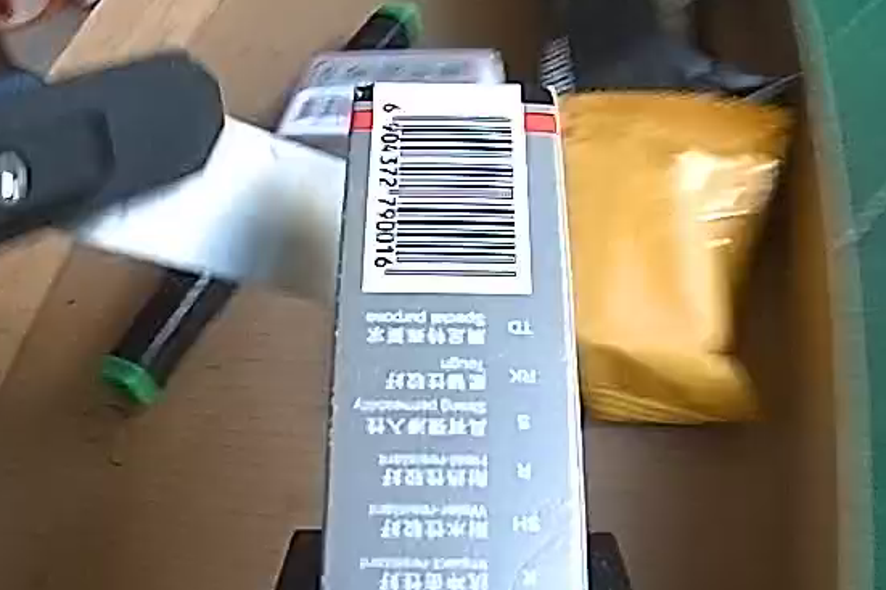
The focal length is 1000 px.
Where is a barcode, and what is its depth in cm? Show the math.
Location: (449, 159)
Edge pixels: (369, 188), (525, 188)
Apparent size = 525 − 369 = 156 px
Real size ≈ 1.9 cm
Depth = focal length × real size / apparent size = 1000 × 1.9 / 156 = 12.2 cm
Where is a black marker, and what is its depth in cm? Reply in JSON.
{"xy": [182, 304], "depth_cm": 22.8}
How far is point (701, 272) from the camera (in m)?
0.193
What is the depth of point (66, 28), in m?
2.184
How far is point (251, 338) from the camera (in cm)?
23.6
